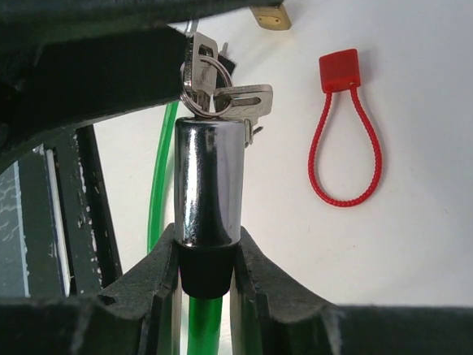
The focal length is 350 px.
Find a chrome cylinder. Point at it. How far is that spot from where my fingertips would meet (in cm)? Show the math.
Where the fingertips would meet: pixel (208, 232), depth ~ 14.9 cm
Chrome cylinder: pixel (210, 139), depth ~ 9.8 cm
Forward = object depth - fingertip depth = 9.8 - 14.9 = -5.1 cm
Right of the fingertips ~ 0.1 cm
Down from the fingertips ~ -3.2 cm
Total distance = sqrt(forward**2 + right**2 + down**2) = sqrt((-5.1)**2 + 0.1**2 + (-3.2)**2) = 6.0 cm
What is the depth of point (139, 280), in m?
0.086
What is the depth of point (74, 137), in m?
0.484
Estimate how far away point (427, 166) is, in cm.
27.7
